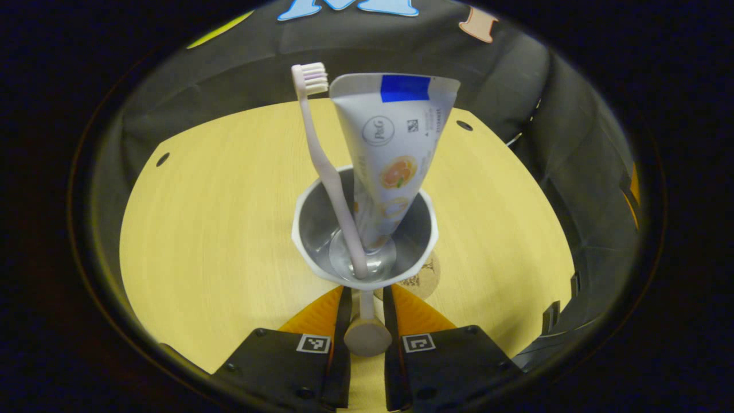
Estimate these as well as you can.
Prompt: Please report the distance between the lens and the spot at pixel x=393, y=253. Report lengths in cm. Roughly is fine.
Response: roughly 15 cm

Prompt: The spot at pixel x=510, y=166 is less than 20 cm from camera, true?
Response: no

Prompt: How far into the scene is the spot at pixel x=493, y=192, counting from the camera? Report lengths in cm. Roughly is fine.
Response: roughly 31 cm

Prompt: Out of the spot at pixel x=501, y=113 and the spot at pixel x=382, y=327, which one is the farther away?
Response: the spot at pixel x=501, y=113

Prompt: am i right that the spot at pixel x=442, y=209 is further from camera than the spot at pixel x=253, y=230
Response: yes

